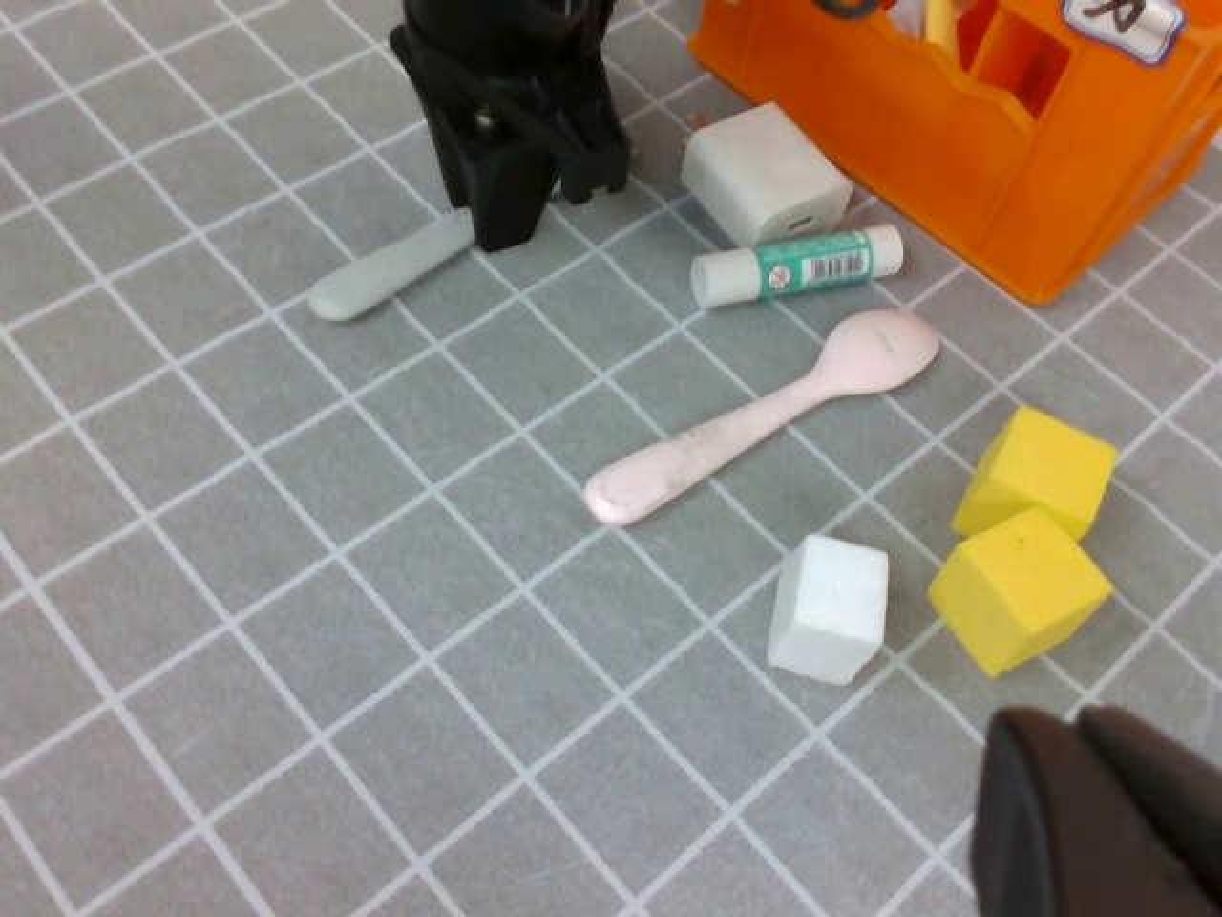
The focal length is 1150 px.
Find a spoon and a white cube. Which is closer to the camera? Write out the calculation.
Spoon: pixel (881, 348), depth ≈ 44.2 cm
White cube: pixel (829, 619), depth ≈ 35.0 cm
Depths: 35.0 < 44.2
Closer to the camera: white cube
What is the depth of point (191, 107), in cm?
48.4
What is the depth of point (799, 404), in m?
0.431
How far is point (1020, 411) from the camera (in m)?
0.403
